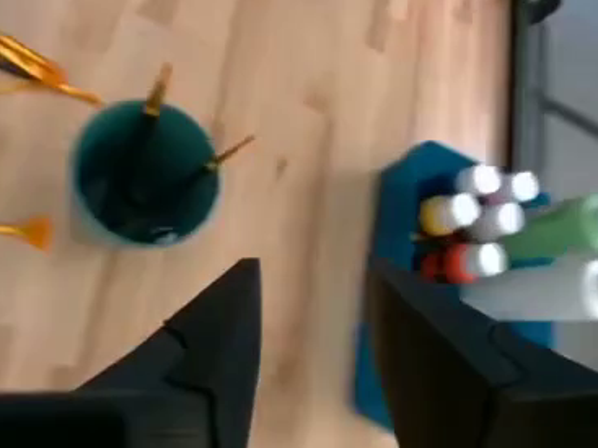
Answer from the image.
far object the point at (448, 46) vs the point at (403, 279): point at (448, 46)
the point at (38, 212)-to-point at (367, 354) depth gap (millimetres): 91
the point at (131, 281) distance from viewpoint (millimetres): 397
